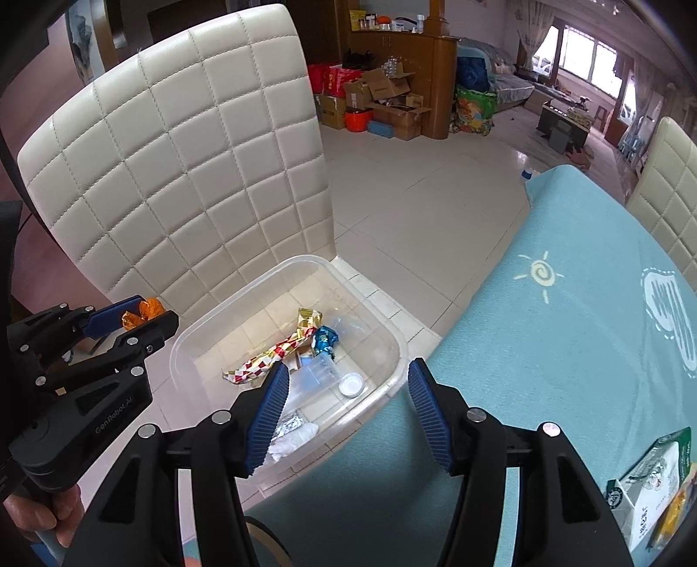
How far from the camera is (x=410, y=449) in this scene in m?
0.116

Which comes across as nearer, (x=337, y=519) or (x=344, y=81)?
(x=337, y=519)

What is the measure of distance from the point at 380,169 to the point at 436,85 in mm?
846

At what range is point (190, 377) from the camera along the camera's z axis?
1.075 ft

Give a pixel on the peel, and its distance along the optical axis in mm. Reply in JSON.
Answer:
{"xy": [144, 312], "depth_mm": 146}

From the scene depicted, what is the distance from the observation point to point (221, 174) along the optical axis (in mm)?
294

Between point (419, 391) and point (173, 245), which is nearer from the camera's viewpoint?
point (419, 391)

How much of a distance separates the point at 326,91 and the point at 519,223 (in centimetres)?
176.2

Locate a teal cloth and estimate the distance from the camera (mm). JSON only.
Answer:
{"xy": [566, 349], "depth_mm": 130}

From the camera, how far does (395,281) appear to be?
1095 mm

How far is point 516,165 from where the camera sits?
5.193 feet

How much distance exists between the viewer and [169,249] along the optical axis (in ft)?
0.992

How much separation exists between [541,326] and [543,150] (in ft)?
9.132

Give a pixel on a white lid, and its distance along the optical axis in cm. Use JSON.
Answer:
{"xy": [351, 384], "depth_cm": 41.5}

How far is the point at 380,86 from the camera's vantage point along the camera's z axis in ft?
4.834

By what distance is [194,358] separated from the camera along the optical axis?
1.158 ft

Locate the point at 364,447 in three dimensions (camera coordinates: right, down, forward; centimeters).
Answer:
(0.8, 7.6, 12.1)

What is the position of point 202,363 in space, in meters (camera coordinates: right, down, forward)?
(-0.238, 0.108, 0.382)

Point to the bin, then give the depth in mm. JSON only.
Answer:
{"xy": [392, 340], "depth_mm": 305}

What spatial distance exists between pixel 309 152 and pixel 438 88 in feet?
5.922

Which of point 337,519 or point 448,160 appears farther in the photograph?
point 448,160
